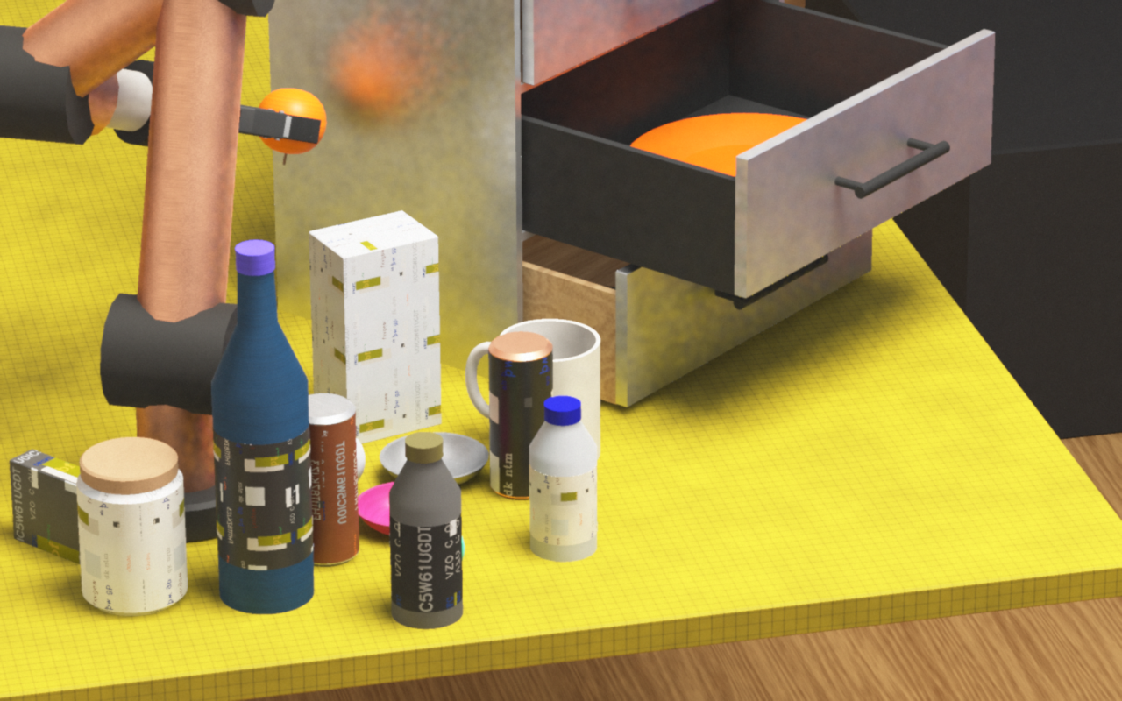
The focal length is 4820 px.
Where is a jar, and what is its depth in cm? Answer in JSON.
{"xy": [131, 527], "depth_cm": 378.7}
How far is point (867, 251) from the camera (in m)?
4.398
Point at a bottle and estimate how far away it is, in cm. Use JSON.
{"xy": [563, 485], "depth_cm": 387.8}
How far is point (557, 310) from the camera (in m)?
4.165
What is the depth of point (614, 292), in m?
4.121
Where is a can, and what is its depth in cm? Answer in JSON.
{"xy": [516, 407], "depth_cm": 396.9}
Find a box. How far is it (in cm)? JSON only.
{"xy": [378, 322], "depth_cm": 407.0}
